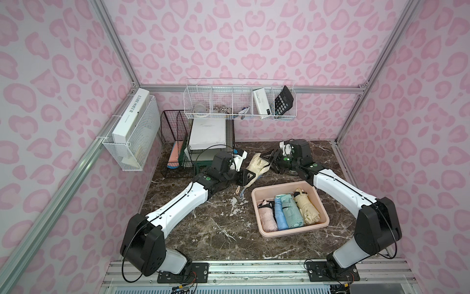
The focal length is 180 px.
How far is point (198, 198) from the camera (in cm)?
54.2
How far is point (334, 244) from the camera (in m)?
0.819
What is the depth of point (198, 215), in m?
0.909
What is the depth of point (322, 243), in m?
0.822
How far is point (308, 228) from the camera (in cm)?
72.9
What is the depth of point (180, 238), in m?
0.845
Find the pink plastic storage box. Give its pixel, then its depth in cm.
(285, 208), 82.1 cm
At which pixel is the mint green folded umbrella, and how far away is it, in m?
(293, 218), 0.768 m
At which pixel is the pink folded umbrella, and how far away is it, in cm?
(269, 220), 81.6 cm
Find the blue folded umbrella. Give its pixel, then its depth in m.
(282, 224), 0.793 m
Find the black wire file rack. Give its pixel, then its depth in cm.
(181, 154), 107.6 cm
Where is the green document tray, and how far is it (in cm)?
(207, 156), 62.6 cm
